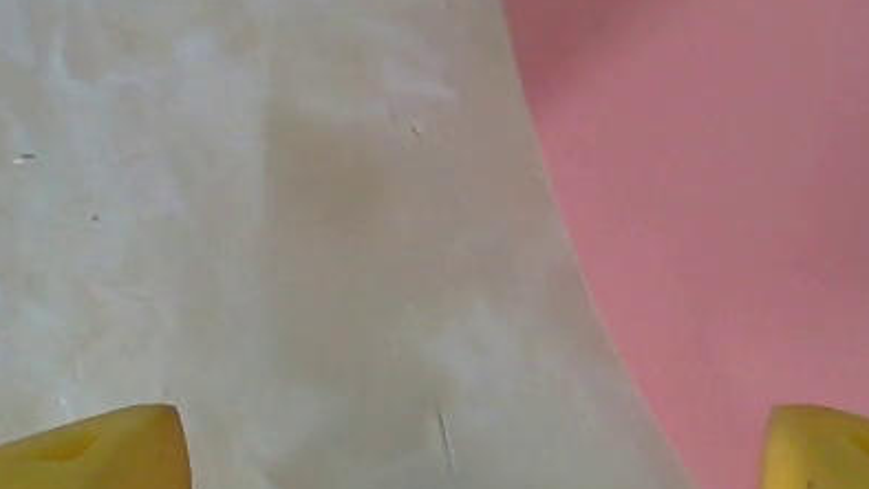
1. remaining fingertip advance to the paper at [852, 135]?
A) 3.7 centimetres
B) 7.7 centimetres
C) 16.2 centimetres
B) 7.7 centimetres
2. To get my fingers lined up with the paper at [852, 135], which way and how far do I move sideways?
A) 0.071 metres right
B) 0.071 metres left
A) 0.071 metres right
